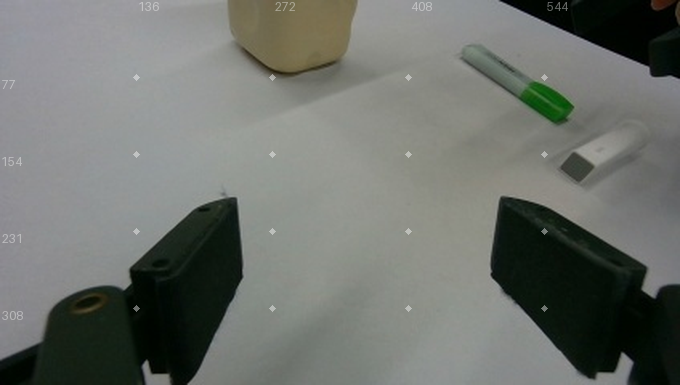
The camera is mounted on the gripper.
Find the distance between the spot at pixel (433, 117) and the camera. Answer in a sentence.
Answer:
The camera is separated from the spot at pixel (433, 117) by 28.0 centimeters.
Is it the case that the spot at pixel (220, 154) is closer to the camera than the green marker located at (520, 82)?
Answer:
yep
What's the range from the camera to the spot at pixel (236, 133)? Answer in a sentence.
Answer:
The camera depth at the spot at pixel (236, 133) is 22.7 centimeters.
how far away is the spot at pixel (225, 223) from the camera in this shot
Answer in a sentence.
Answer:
The z-distance from the camera to the spot at pixel (225, 223) is 8.7 centimeters.
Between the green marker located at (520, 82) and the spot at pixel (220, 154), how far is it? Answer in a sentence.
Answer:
The distance of the spot at pixel (220, 154) from the green marker located at (520, 82) is about 27.7 centimeters.
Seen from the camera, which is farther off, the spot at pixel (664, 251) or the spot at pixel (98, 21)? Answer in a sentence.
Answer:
Between the spot at pixel (98, 21) and the spot at pixel (664, 251), the one that lies farther from the camera is the spot at pixel (98, 21).
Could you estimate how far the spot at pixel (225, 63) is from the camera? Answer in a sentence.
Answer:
The picture puts the spot at pixel (225, 63) at a depth of 28.3 centimeters.
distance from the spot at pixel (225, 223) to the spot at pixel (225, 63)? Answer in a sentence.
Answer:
The distance from the spot at pixel (225, 223) to the spot at pixel (225, 63) is 23.6 centimeters.
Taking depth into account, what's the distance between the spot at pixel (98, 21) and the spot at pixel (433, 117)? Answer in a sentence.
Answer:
The Euclidean distance from the spot at pixel (98, 21) to the spot at pixel (433, 117) measures 29.5 centimeters.
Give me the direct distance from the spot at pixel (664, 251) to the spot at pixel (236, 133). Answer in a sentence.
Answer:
distance from the spot at pixel (664, 251) to the spot at pixel (236, 133) is roughly 28.4 centimeters
